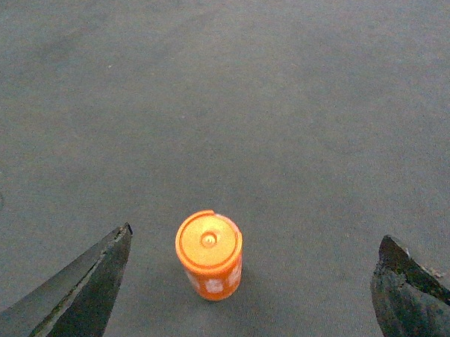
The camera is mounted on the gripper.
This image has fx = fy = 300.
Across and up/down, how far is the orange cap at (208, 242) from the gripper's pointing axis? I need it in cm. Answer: left by 1.6, down by 7.6
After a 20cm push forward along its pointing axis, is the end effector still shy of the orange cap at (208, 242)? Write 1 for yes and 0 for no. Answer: 0
